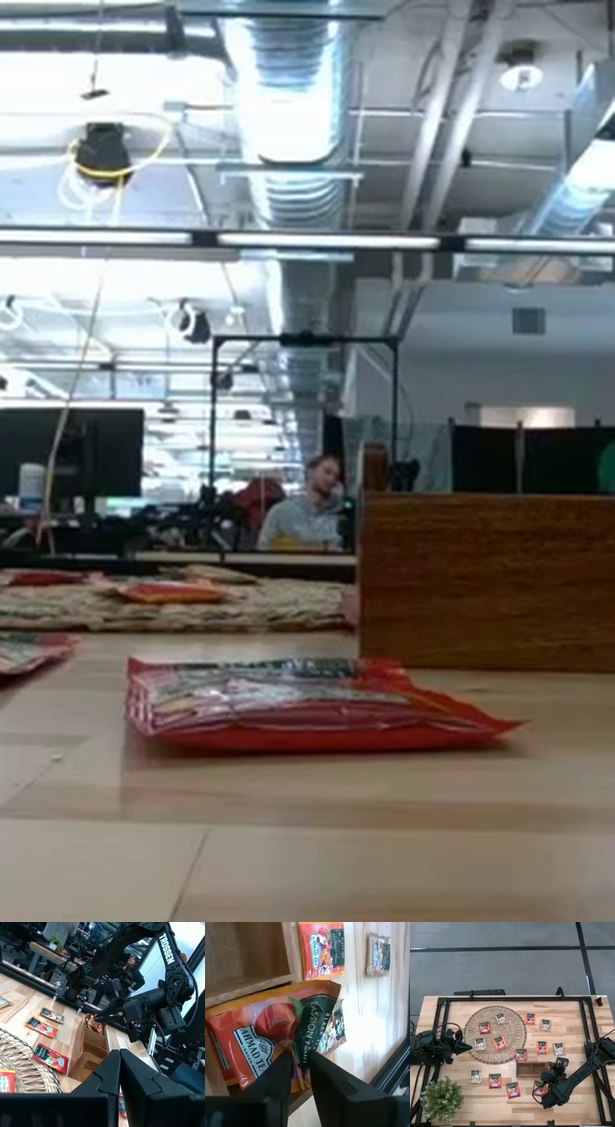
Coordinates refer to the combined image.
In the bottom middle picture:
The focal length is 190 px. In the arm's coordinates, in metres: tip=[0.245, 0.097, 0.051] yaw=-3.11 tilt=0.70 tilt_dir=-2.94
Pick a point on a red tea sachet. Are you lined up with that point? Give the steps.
Red tea sachet: at (253, 1041)
Where the gripper would land if it went straight down: (300, 1056)
Gap right in the picture ≈ -0.026 m
Gap up in the picture ≈ 0.012 m
Picture right, in the arm's axes = (cos(yaw), sin(yaw)) = (cos(-3.11), sin(-3.11)) = (-1.000, -0.032)
Picture up, in the arm's axes = (-sin(yaw), cos(yaw)) = (0.032, -1.000)
Move = gap right · picture right + gap up · picture up = -0.026 · (-1.000, -0.032) + 0.012 · (0.032, -1.000) = (0.026, -0.011) m
Target = tip + move = (0.245, 0.097) + (0.026, -0.011) = (0.271, 0.086) m
Length of the move = √(0.026² + (-0.011)²) = 0.028 m
Lined up (within 0.02 m)? 0.028 ≥ 0.02, so no
